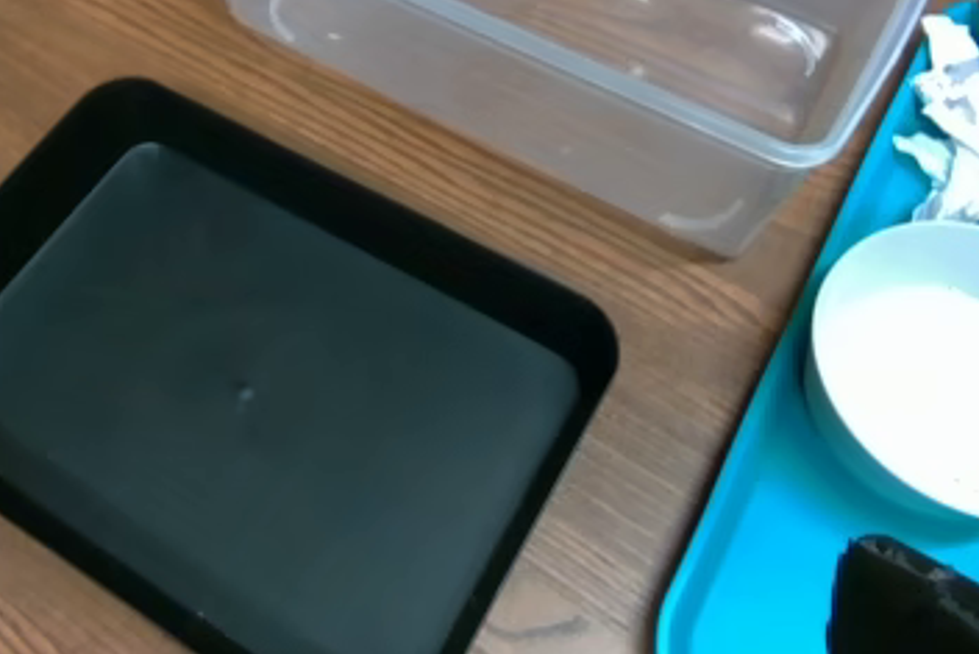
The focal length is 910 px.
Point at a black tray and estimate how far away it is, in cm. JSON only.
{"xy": [257, 388], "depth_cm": 39.0}
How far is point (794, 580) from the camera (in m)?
0.34
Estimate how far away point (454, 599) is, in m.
0.35
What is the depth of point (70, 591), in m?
0.35
